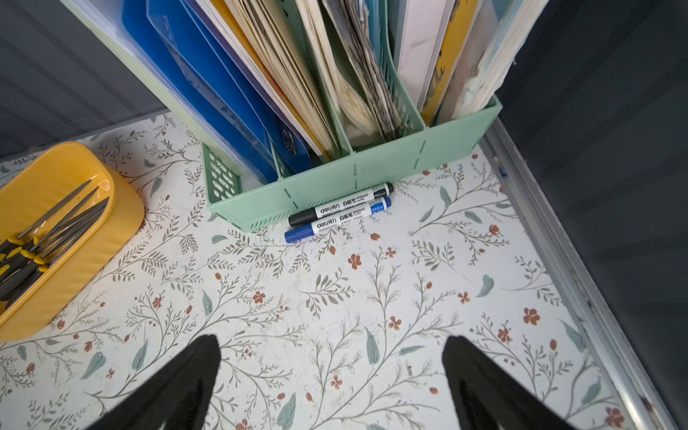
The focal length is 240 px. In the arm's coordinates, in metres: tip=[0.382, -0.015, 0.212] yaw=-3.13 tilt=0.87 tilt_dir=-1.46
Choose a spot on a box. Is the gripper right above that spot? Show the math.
Box: at (74, 261)
Going straight down, the gripper lands at: (354, 329)
Offset right in the image ≈ -0.344 m
Offset up in the image ≈ 0.068 m
Image right, in the arm's axes = (cos(yaw), sin(yaw)) = (cos(-3.13), sin(-3.13)) = (-1.000, -0.012)
Image up, in the arm's axes = (-sin(yaw), cos(yaw)) = (0.012, -1.000)
Move = offset right * image right + offset up * image up = -0.344 * (-1.000, -0.012) + 0.068 * (0.012, -1.000) = (0.345, -0.064) m
Target = tip + move = (0.382, -0.015) + (0.345, -0.064) = (0.727, -0.079) m
Length of the move = sqrt(0.345^2 + (-0.064)^2) = 0.351 m
Lined up (within 0.02 m)? 0.351 >= 0.02, so no
